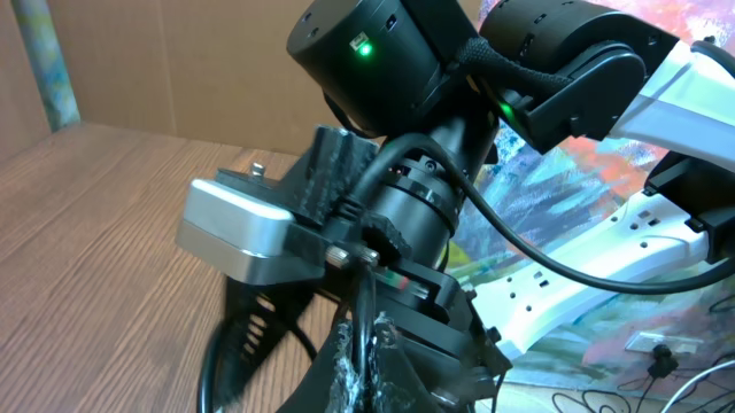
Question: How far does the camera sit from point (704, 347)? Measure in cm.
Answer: Roughly 129.6 cm from the viewpoint.

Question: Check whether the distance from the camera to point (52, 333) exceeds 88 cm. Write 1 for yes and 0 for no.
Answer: 0

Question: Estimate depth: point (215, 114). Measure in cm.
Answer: I'd say 82.4 cm.

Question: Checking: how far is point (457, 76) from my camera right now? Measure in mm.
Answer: About 180 mm from the camera.

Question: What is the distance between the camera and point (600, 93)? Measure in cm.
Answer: It's about 17.7 cm away.

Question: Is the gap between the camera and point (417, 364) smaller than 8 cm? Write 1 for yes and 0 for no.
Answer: 0

